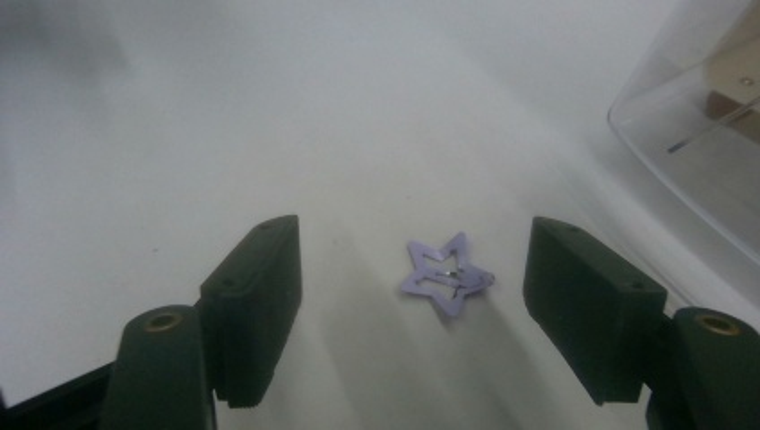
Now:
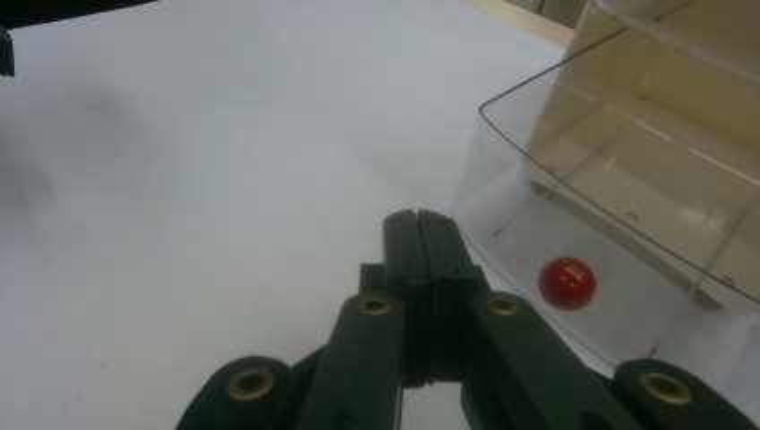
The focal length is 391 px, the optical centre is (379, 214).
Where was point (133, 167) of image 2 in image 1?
[207, 48]
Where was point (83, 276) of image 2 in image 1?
[147, 158]
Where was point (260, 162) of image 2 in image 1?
[350, 52]
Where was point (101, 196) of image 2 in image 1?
[171, 75]
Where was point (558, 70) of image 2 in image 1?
out of view
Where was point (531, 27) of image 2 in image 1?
out of view
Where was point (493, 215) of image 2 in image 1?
[646, 139]
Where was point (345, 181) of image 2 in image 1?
[451, 82]
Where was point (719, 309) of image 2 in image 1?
out of view
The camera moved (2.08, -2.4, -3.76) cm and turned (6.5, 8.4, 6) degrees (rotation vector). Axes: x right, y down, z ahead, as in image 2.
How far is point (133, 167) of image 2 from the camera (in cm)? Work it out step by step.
In image 1: (207, 48)
Lens distortion: small
With the camera's turn undone = (207, 48) rotated by (-6.5, -8.4, -6) degrees = (127, 109)
Shift in y = 109 - 167 = -58 px
Pixels from centre = 109 - 214 = -105 px
Depth = (focal length × move down - pixels from centre × move ahead) / shift = (391 × (-2.4) - (-105) × (-3.76)) / (-58) = (-938.4 - 394.8) / (-58) = -1333.2 / (-58) = 23.0 cm
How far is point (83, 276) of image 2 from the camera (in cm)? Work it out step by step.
In image 1: (147, 158)
Lens distortion: small
With the camera's turn undone = (147, 158) rotated by (-6.5, -8.4, -6) degrees = (61, 229)
Shift in y = 229 - 276 = -47 px
Pixels from centre = 229 - 214 = 15 px
Depth = (focal length × move down - pixels from centre × move ahead) / shift = (391 × (-2.4) - 15 × (-3.76)) / (-47) = (-938.4 - (-56.4)) / (-47) = -882 / (-47) = 18.8 cm
